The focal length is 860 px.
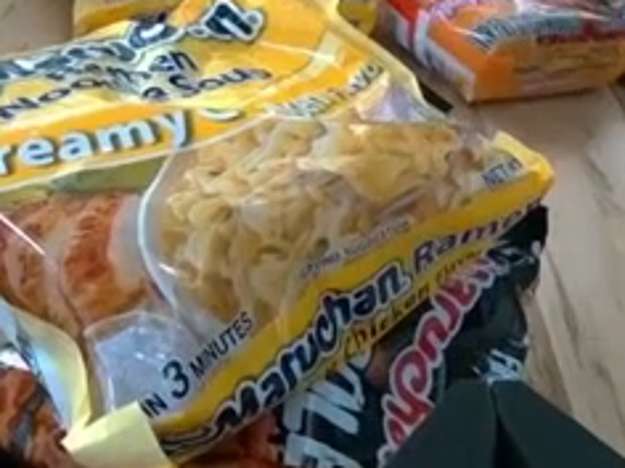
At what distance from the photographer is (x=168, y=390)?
15.2cm

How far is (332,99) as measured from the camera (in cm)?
20.8

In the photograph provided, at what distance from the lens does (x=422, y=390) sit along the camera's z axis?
200 millimetres

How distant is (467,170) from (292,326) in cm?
5.1

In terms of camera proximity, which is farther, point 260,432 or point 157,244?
point 260,432

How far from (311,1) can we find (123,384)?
0.121m

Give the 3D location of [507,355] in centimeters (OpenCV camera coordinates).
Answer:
(5.0, 3.1, 21.5)

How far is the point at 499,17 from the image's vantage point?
0.409 metres

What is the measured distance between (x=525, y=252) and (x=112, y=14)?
7.57 inches

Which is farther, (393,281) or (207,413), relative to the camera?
(393,281)

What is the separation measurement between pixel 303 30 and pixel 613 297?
6.09 inches

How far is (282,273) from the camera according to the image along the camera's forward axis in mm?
162

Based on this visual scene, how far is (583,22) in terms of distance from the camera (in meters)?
0.426

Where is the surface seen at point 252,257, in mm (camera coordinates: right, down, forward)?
(-10, 4, 160)

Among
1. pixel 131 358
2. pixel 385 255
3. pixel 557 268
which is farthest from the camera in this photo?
pixel 557 268

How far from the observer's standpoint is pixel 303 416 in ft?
0.604

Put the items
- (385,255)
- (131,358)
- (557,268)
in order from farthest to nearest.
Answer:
(557,268)
(385,255)
(131,358)

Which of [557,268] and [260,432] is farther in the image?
[557,268]

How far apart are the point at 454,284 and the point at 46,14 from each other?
22.8 cm

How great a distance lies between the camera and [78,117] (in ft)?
0.574

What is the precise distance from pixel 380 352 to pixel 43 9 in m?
0.238

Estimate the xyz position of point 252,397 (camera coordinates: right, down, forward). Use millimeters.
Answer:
(-11, 30, 160)

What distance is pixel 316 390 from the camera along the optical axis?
0.616 feet
